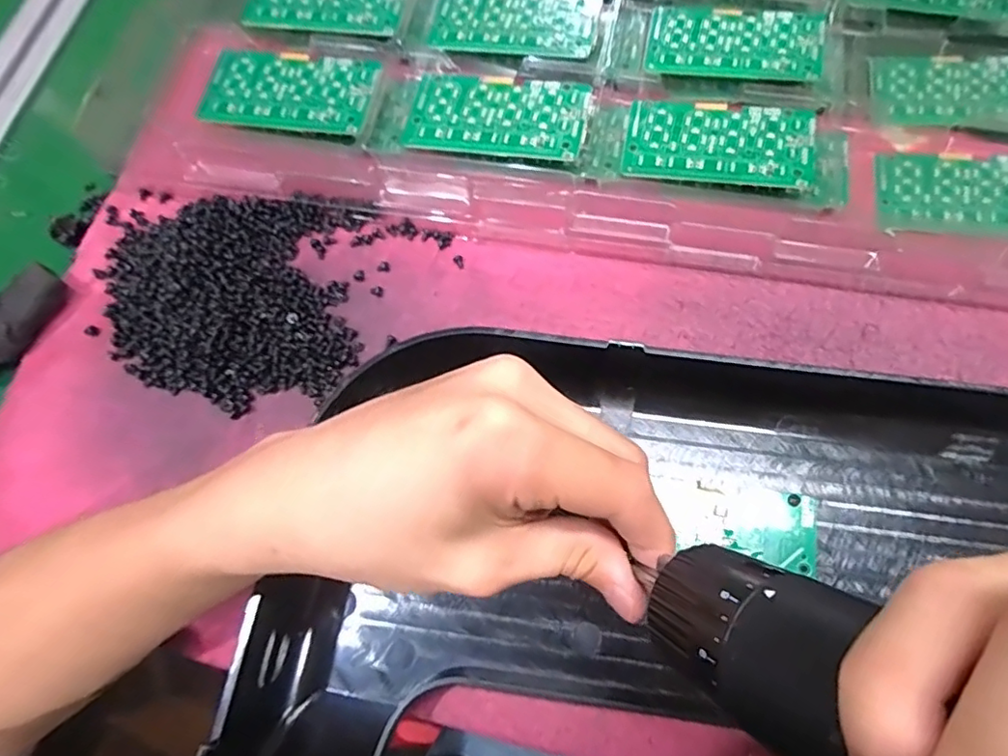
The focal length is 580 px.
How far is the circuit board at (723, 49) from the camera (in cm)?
32.2
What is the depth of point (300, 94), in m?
0.310
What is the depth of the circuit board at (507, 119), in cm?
30.9
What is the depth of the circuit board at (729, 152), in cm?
30.1
